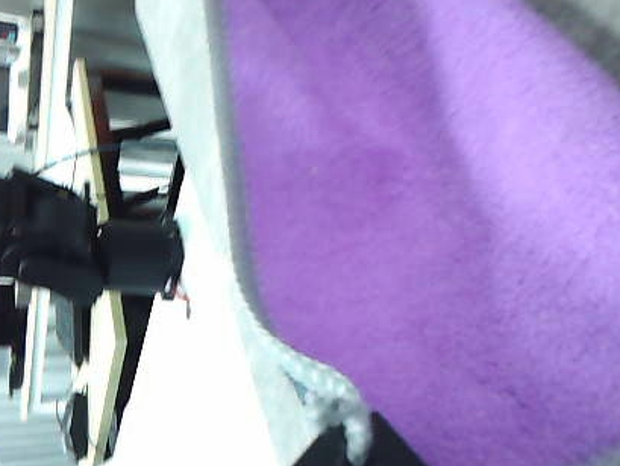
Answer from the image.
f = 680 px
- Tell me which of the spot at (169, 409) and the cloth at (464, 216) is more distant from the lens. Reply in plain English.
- My answer is the spot at (169, 409).
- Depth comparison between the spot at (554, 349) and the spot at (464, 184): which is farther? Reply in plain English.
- That's the spot at (464, 184).
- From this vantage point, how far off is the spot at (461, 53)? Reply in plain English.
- Looks like 202 mm.
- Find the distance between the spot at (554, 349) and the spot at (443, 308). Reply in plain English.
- Straight line: 31 mm.
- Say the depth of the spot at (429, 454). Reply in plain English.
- It's 143 mm away.
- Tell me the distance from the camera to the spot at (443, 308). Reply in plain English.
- It's roughly 170 mm from the lens.
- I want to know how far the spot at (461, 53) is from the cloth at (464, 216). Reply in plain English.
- ~52 mm
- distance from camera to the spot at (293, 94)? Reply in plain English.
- Around 230 mm.
